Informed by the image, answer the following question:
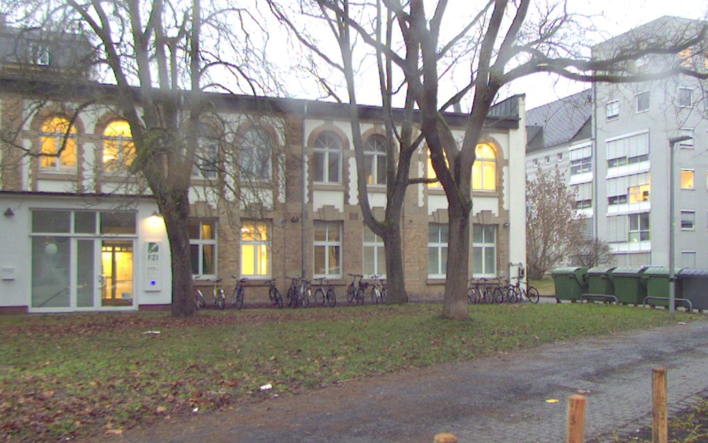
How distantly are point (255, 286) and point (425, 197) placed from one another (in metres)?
7.91

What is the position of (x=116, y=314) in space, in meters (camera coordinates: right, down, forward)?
(-6.60, 2.49, 17.82)

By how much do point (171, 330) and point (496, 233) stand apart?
1826 cm

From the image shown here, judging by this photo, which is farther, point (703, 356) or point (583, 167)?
point (583, 167)

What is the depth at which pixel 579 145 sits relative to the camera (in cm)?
5855

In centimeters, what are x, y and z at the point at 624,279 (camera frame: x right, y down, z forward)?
(935, 194, 2253)

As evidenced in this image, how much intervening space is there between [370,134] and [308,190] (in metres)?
3.60

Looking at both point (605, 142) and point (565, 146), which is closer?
point (605, 142)

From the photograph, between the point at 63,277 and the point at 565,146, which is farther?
the point at 565,146

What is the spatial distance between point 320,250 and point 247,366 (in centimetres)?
2142

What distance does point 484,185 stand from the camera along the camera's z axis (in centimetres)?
2842

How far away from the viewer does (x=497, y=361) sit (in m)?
8.96

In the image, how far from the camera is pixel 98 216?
69.9ft

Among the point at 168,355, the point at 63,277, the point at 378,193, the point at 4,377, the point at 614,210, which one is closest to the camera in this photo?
the point at 4,377

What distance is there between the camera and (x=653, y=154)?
51.4 m

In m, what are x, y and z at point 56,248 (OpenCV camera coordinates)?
(-9.63, 0.83, 20.83)

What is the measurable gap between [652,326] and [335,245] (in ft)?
46.2

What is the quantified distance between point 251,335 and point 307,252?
1368cm

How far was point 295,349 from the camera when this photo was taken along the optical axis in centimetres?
986

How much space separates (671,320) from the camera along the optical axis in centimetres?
1545

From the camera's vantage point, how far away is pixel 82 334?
12903mm

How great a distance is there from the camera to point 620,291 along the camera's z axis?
22.8m

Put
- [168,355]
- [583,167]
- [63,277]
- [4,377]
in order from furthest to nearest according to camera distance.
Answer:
[583,167]
[63,277]
[168,355]
[4,377]
